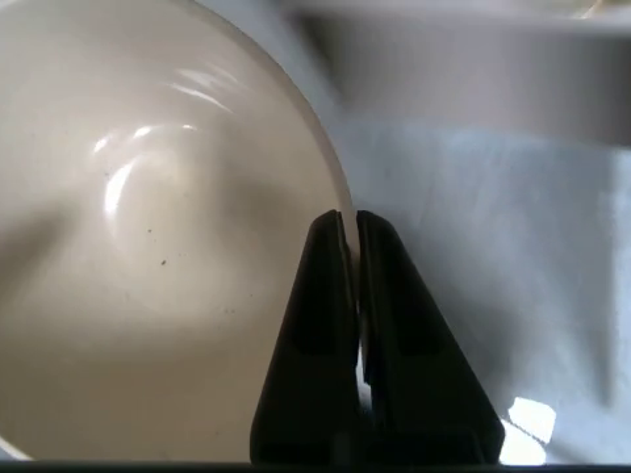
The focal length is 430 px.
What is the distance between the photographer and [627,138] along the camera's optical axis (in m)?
0.527

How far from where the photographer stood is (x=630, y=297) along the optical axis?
61.4 cm

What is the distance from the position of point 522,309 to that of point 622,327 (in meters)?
0.135

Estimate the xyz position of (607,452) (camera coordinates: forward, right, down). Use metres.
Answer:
(0.630, 0.433, 0.320)

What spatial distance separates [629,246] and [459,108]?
12.67 inches

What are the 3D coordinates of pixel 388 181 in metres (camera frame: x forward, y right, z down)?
(0.703, 0.119, -0.089)

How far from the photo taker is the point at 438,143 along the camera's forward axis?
678mm

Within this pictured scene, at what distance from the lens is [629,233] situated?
2.012ft

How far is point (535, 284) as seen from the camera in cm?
65.3

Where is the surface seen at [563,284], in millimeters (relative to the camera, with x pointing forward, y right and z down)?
(641, 372, 72)

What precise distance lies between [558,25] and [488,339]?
498 millimetres

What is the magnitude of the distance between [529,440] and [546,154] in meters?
0.445

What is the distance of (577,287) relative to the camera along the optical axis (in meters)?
0.636

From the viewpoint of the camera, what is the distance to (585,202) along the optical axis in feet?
2.063

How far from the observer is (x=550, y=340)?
0.649 meters

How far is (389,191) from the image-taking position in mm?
703

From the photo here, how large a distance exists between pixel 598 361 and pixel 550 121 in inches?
14.25

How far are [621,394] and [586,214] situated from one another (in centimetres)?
26.8
